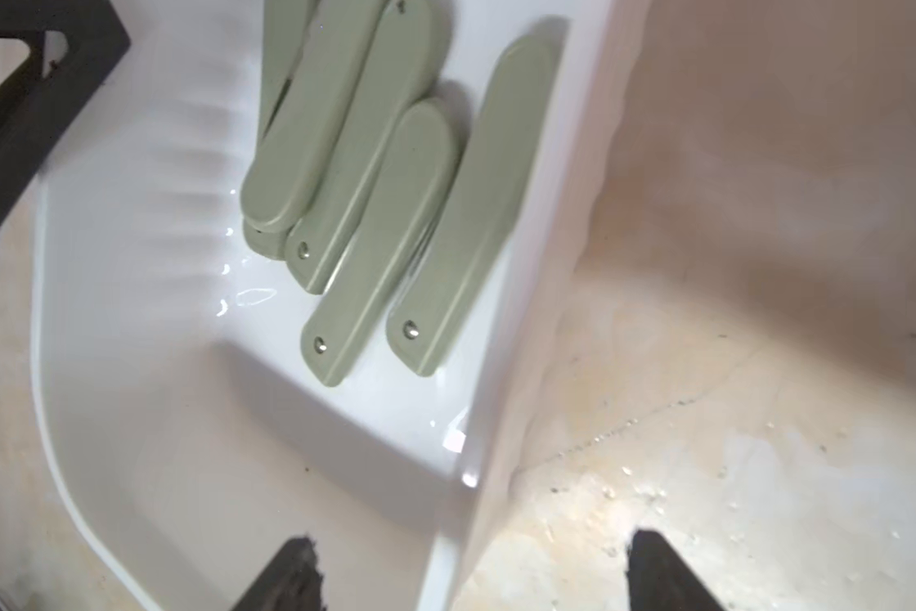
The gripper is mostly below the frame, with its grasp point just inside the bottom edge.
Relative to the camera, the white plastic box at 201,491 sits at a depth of 20.3 centimeters.
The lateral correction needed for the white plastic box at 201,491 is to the left.
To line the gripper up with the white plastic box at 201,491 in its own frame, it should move 9.8 centimeters to the left and 7.2 centimeters down.
